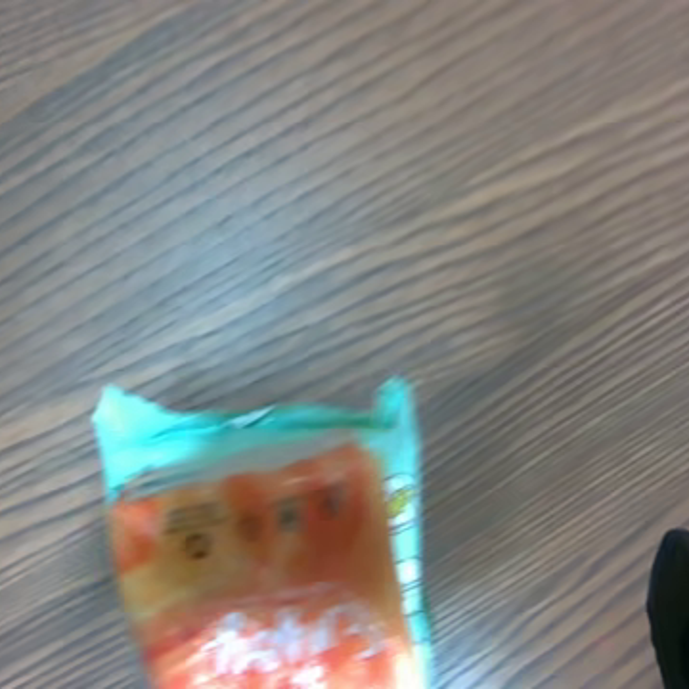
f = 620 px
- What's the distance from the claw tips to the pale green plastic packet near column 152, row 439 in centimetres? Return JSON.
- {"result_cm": 16}
